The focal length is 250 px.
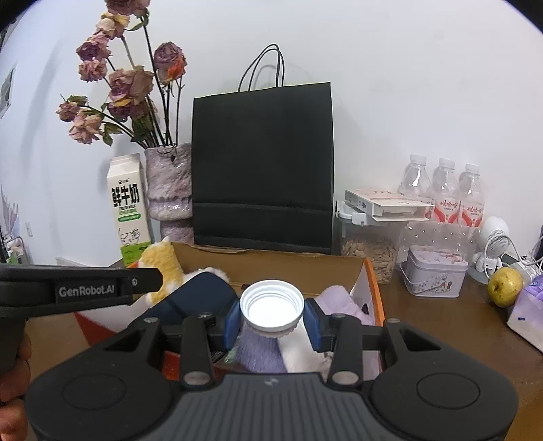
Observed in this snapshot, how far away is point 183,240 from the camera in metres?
0.49

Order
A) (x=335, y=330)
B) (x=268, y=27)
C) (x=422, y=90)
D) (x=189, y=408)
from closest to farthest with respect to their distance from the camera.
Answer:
(x=189, y=408)
(x=335, y=330)
(x=422, y=90)
(x=268, y=27)

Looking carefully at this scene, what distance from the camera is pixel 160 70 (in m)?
0.30

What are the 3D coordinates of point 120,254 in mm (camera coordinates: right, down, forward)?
(-499, 35, 722)

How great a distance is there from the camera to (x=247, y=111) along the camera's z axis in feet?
1.21

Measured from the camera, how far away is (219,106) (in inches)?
14.92

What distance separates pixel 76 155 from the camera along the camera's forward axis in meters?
0.65

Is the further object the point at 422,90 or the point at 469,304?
the point at 422,90

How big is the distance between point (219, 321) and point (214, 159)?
368 millimetres

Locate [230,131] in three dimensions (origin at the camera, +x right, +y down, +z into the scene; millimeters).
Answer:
(-69, -189, 388)

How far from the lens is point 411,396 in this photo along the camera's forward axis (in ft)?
0.14

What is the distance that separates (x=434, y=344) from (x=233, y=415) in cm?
6.5

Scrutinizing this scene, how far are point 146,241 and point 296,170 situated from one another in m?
0.33

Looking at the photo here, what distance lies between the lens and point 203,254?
1.334ft

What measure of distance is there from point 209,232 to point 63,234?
0.86 m

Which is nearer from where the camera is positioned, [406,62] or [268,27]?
[406,62]

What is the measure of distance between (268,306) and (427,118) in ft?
1.55

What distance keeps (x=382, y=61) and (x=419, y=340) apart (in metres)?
0.51

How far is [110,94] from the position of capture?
30.3cm

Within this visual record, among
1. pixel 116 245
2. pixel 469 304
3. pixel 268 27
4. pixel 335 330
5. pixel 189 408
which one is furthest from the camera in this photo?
pixel 116 245

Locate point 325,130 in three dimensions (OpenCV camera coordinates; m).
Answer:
(0.077, -0.167, 0.336)

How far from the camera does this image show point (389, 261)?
0.39 metres

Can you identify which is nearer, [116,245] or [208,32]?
[208,32]
